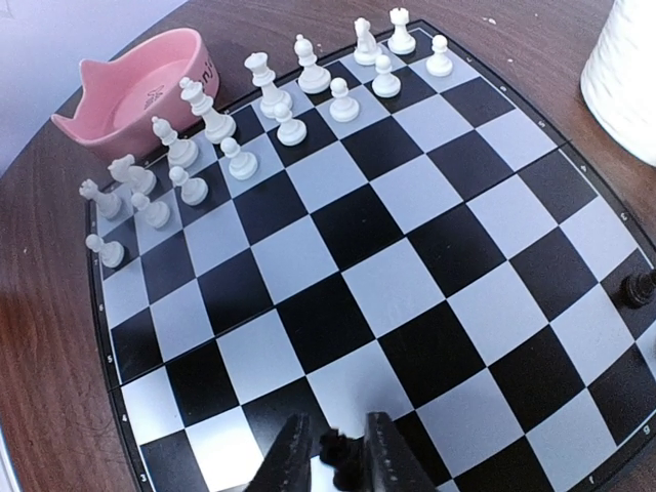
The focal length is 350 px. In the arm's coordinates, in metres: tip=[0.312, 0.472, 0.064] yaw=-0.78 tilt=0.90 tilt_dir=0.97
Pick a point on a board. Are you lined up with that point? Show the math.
Board: at (420, 263)
Going straight down, the gripper lands at: (356, 424)
Error right in the picture ≈ 0.029 m
Error up in the picture ≈ 0.062 m
Picture right, in the arm's axes = (cos(yaw), sin(yaw)) = (cos(-0.78), sin(-0.78)) = (0.711, -0.703)
Picture up, in the arm's axes = (-sin(yaw), cos(yaw)) = (0.703, 0.711)
Move = error right * picture right + error up * picture up = 0.029 * (0.711, -0.703) + 0.062 * (0.703, 0.711) = (0.064, 0.024) m
Goal = tip + move = (0.312, 0.472) + (0.064, 0.024) = (0.376, 0.496) m
Distance to move = sqrt(0.064^2 + 0.024^2) = 0.068 m
Lined up (within 0.02 m)? 0.068 >= 0.02, so no
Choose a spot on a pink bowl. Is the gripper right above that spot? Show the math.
Pink bowl: at (130, 89)
Going straight down, the gripper lands at: (356, 424)
Error right in the picture ≈ -0.198 m
Error up in the picture ≈ 0.256 m
Picture right, in the arm's axes = (cos(yaw), sin(yaw)) = (cos(-0.78), sin(-0.78)) = (0.711, -0.703)
Picture up, in the arm's axes = (-sin(yaw), cos(yaw)) = (0.703, 0.711)
Move = error right * picture right + error up * picture up = -0.198 * (0.711, -0.703) + 0.256 * (0.703, 0.711) = (0.039, 0.321) m
Goal = tip + move = (0.312, 0.472) + (0.039, 0.321) = (0.351, 0.793) m
Distance to move = sqrt(0.039^2 + 0.321^2) = 0.323 m
Lined up (within 0.02 m)? 0.323 >= 0.02, so no
